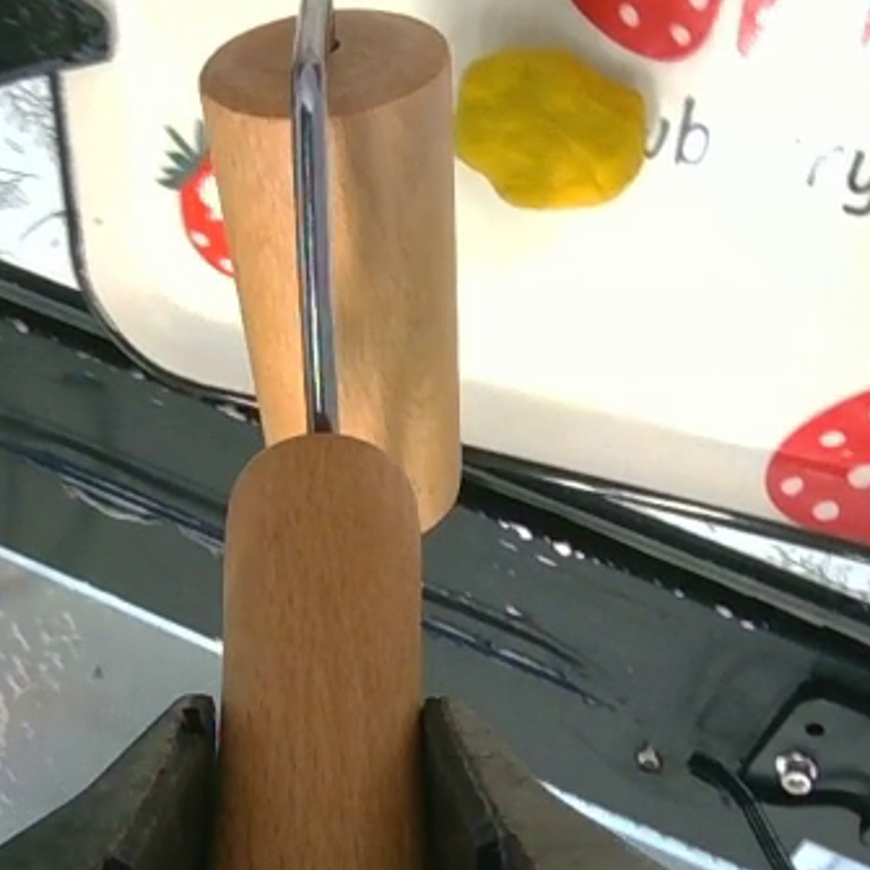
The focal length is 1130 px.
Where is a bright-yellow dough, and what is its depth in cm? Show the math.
Pixel: (554, 120)
Opposite edges: (553, 50), (553, 206)
Apparent size = 206 - 50 = 156 px
True size: about 3.7 cm
Distance = focal length * true size / apparent size = 1130 * 3.7 / 156 = 26.8 cm
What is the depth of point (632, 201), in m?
0.301
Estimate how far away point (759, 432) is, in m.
0.328
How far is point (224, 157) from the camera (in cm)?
17.8
